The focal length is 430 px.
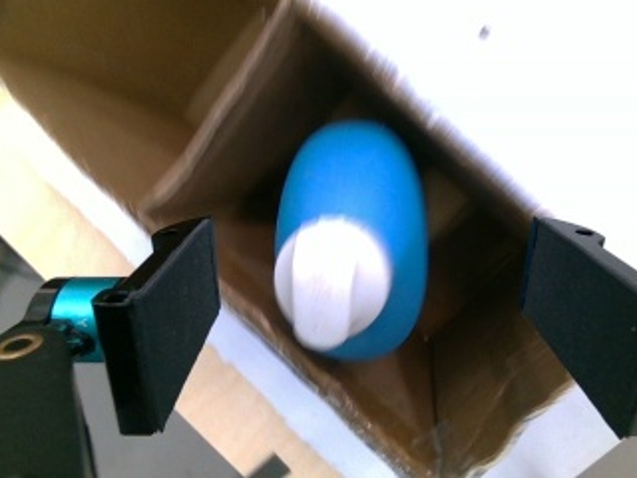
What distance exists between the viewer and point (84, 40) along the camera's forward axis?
0.701 ft

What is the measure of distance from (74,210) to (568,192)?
1.300ft

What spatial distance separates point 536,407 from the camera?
5.73 inches

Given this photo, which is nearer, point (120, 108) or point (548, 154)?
point (120, 108)

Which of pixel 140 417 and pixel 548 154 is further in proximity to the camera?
pixel 548 154

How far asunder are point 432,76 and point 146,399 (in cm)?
27.4

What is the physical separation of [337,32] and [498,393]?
0.150 meters

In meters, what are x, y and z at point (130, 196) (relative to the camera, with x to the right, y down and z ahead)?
(-0.072, -0.017, 0.169)

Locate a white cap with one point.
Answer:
[349,247]

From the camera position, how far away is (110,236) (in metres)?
0.366

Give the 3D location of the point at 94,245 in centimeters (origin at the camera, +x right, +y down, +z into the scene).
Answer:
(-19.8, 0.6, 38.9)

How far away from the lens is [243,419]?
1.231ft

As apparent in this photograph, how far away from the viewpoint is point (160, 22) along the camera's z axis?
24.5 centimetres

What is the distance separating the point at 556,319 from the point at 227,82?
28.7cm

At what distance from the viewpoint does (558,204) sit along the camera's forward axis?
27.8 centimetres

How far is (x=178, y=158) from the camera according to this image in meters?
0.242

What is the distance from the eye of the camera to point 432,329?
1.002ft
